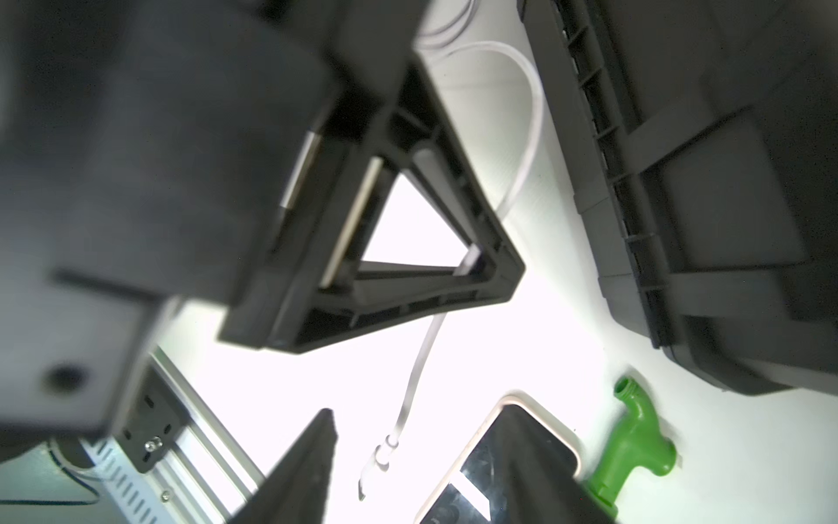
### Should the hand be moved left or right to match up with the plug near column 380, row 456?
Left.

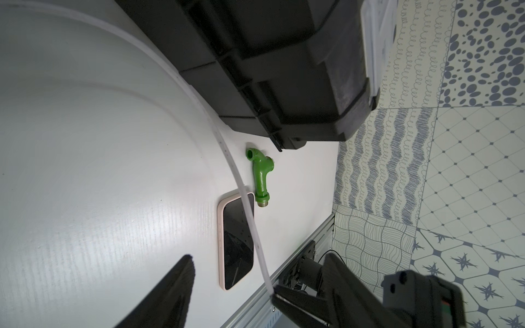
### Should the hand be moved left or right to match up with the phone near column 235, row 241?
Left.

